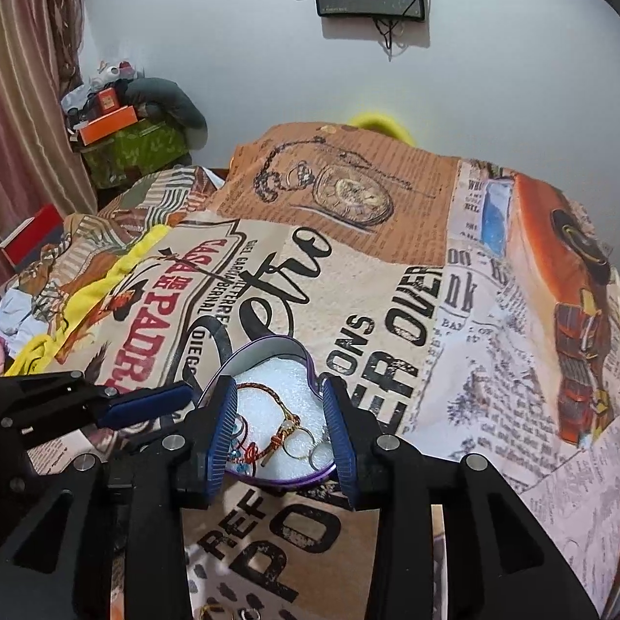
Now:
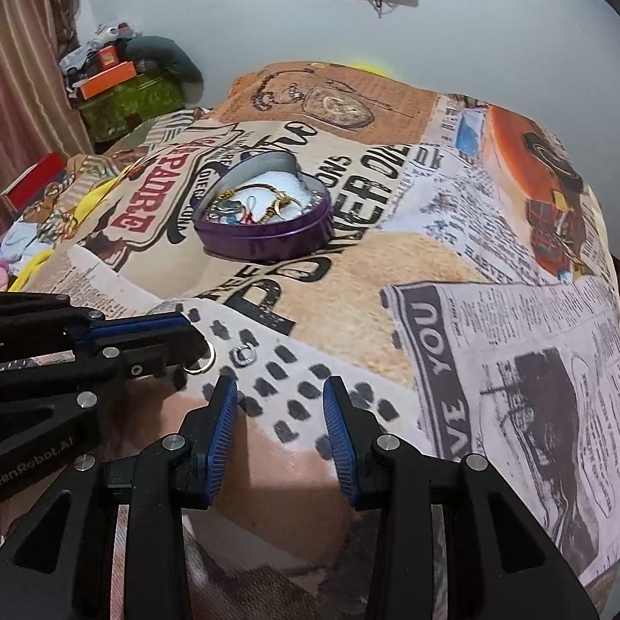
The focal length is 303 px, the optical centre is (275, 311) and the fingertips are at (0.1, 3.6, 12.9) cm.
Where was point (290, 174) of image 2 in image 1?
[298, 365]
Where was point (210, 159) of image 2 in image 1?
[204, 309]
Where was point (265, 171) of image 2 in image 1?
[270, 357]
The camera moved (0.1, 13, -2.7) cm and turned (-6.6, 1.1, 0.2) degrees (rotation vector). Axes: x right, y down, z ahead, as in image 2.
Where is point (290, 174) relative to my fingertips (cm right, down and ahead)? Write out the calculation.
Same point in image 1: (298, 365)
Lens distortion: too large to triangulate
Depth ≈ 23.2 cm
Right of the camera ≈ 1.2 cm
Down from the camera ≈ -11.4 cm
Offset = (right, down, depth) - fingertips = (1.2, -11.4, 23.2) - (0.1, 3.6, 12.9) = (1.1, -15.0, 10.3) cm
Between the fingers? no
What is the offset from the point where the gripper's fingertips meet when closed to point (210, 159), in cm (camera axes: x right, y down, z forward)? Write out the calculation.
Same point in image 1: (204, 309)
Lens distortion: too large to triangulate
Depth ≈ 28.5 cm
Right of the camera ≈ -6.9 cm
Down from the camera ≈ -16.1 cm
Offset = (right, down, depth) - fingertips = (-6.9, -16.1, 28.5) - (0.1, 3.6, 12.9) = (-7.0, -19.7, 15.6) cm
Between the fingers? no
